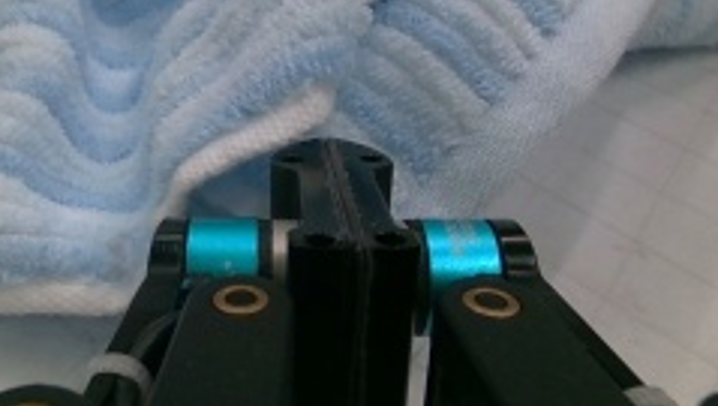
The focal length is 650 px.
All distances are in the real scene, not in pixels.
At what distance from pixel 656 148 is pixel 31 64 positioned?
0.16 metres

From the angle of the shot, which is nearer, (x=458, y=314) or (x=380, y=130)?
(x=458, y=314)

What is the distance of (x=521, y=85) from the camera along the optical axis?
14.2cm

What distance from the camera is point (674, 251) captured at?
160 millimetres

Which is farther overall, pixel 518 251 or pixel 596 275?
pixel 596 275

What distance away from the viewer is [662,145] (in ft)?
0.60

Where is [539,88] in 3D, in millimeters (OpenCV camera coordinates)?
(38, -25, 146)

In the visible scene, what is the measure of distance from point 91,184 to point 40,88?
0.085ft

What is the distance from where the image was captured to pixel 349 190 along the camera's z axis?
90 millimetres

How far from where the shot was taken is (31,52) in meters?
0.14

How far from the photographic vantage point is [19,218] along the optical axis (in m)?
0.12

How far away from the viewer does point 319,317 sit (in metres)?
0.08

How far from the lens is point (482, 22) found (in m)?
0.13

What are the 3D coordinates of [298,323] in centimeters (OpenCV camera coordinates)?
(-0.7, 1.4, 7.8)

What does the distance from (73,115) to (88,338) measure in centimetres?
5.3

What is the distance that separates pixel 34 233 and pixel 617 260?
125 millimetres

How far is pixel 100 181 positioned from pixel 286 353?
0.290 ft

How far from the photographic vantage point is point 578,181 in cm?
16.8

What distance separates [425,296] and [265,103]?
0.144 ft

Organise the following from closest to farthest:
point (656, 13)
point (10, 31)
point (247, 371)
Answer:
point (247, 371) < point (10, 31) < point (656, 13)

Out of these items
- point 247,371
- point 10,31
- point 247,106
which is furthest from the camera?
point 10,31

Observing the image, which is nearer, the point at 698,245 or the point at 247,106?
the point at 247,106

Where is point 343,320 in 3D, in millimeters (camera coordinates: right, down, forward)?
(-2, 14, 79)
